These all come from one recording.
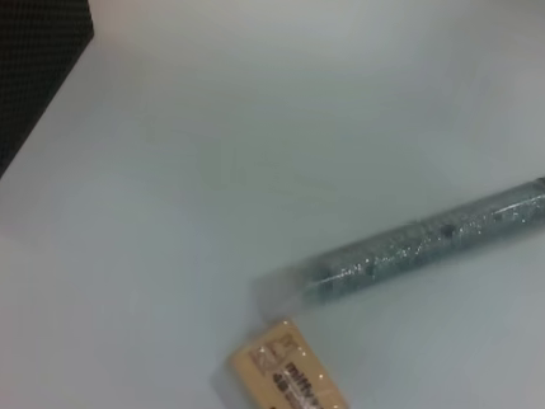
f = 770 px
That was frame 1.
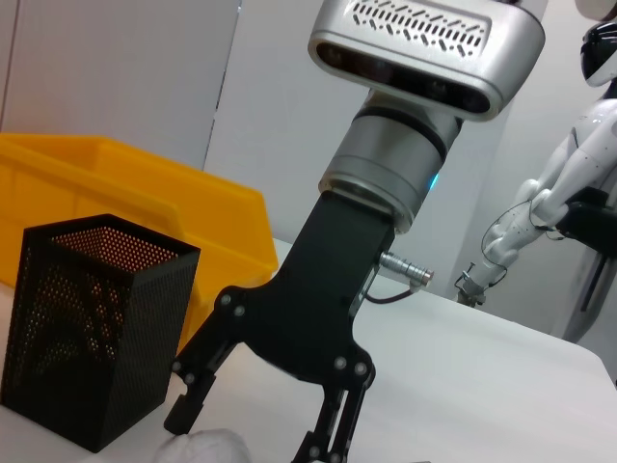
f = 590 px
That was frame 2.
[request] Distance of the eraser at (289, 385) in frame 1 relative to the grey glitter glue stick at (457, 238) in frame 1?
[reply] Roughly 2.7 inches.
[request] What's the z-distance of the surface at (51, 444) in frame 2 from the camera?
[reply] Roughly 12.8 inches.
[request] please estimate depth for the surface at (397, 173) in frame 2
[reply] Roughly 11.1 inches.
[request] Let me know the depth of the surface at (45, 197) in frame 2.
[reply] Roughly 17.7 inches.
